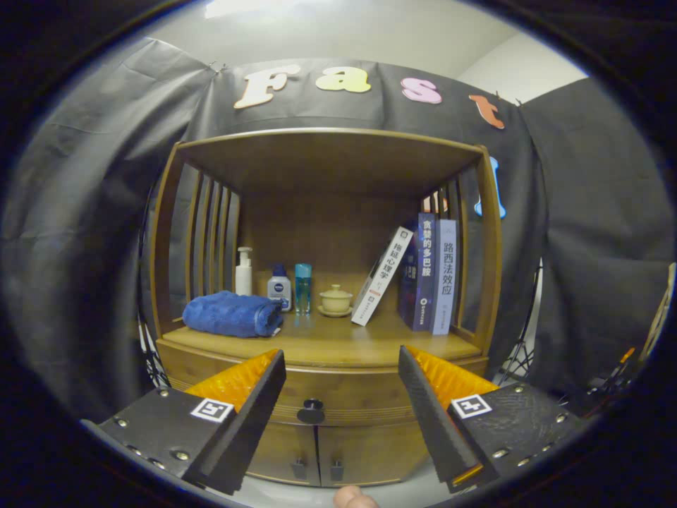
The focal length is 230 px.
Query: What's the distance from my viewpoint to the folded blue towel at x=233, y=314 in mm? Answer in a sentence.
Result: The folded blue towel at x=233, y=314 has a depth from the camera of 347 millimetres.
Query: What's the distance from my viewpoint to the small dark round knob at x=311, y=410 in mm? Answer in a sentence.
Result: The small dark round knob at x=311, y=410 has a depth from the camera of 236 millimetres.
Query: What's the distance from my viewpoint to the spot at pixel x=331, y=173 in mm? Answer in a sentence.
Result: The spot at pixel x=331, y=173 has a depth from the camera of 483 millimetres.
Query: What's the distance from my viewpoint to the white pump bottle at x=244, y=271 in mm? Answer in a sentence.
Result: The white pump bottle at x=244, y=271 has a depth from the camera of 554 millimetres.
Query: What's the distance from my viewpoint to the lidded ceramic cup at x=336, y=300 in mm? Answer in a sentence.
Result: The lidded ceramic cup at x=336, y=300 has a depth from the camera of 528 millimetres.
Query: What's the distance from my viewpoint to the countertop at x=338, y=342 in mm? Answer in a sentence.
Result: The countertop at x=338, y=342 has a depth from the camera of 370 millimetres.
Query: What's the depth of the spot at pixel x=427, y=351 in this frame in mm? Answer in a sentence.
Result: As far as I can tell, the spot at pixel x=427, y=351 is 323 millimetres from the camera.
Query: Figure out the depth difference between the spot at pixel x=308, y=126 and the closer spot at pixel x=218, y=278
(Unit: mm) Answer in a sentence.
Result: Measured from the camera, the spot at pixel x=308, y=126 sits behind the spot at pixel x=218, y=278 by 162 millimetres.
